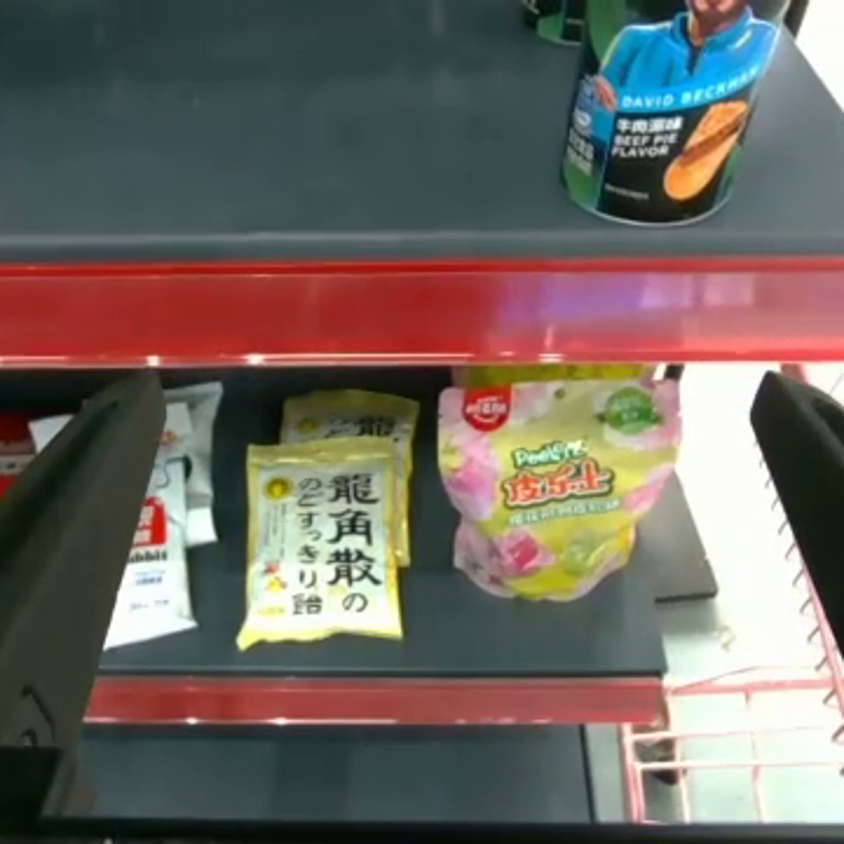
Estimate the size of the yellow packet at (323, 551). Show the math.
Physical span ≈ 19.3 cm
Edges: (319, 637), (329, 438)
Span in pixels = √((329 - 319)² + (637 - 438)²) = 199 px
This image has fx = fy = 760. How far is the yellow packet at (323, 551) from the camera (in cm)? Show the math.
Depth = focal length · physical span / span in pixels = 760 · 19.3 / 199 = 73.7 cm
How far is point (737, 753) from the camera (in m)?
1.081
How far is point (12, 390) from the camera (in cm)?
81.2
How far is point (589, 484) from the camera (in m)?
0.596
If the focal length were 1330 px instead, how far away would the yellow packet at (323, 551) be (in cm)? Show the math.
Depth = focal length · physical span / span in pixels = 1330 · 19.3 / 199 = 129.0 cm
